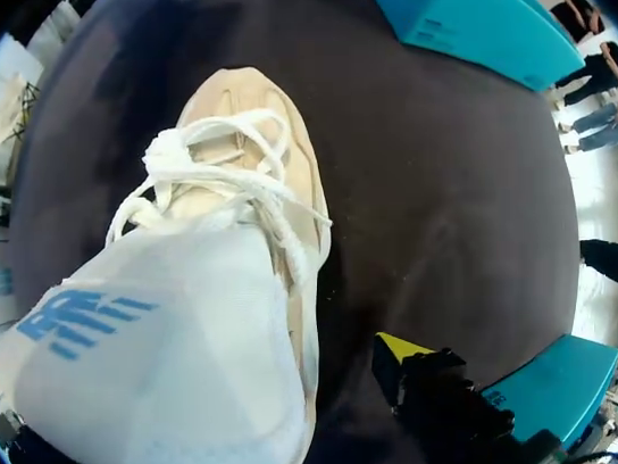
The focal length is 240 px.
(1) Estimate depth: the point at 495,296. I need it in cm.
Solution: 19
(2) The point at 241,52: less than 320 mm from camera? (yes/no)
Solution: Yes
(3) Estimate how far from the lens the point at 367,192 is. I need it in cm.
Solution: 18
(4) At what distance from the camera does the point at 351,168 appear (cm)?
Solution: 18
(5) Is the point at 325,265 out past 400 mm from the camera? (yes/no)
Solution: No
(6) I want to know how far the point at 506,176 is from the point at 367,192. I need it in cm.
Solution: 18
